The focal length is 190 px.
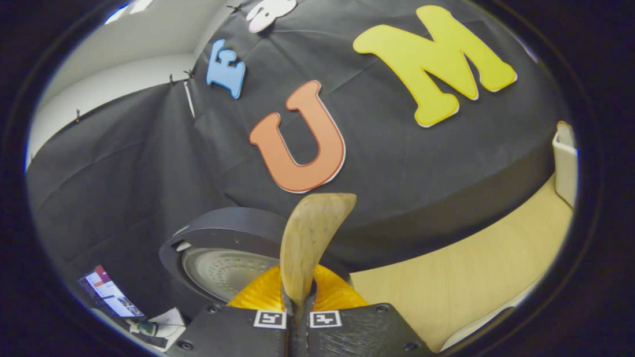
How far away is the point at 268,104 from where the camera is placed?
22.96 inches

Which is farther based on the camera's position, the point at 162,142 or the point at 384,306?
the point at 162,142

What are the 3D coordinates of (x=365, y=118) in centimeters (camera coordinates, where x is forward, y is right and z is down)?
(45.1, 12.4, -17.2)

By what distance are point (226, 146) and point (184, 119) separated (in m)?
0.369

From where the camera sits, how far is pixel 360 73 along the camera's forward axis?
1.360 ft

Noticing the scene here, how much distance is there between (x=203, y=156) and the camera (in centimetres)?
79.8

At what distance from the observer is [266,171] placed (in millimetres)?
656

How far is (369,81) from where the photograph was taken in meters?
0.411

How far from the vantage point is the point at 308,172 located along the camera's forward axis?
573 mm

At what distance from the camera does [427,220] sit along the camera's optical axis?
45.6cm

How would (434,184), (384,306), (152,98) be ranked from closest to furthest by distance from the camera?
(384,306) → (434,184) → (152,98)

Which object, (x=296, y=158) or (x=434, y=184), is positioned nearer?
(x=434, y=184)

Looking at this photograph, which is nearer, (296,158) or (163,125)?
(296,158)

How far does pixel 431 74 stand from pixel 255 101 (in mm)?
568

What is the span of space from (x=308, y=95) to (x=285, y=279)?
540 mm

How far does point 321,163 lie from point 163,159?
0.710m

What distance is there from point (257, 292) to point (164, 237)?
2.633 feet

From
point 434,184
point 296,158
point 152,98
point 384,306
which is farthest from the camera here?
point 152,98

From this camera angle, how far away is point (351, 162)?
50.4 cm

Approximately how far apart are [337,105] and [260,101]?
0.937 feet

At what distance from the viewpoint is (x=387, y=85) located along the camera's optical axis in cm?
39.3

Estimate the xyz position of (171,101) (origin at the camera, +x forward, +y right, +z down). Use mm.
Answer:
(743, -784, -518)

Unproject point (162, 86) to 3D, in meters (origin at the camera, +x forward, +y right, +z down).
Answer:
(0.716, -0.887, -0.660)
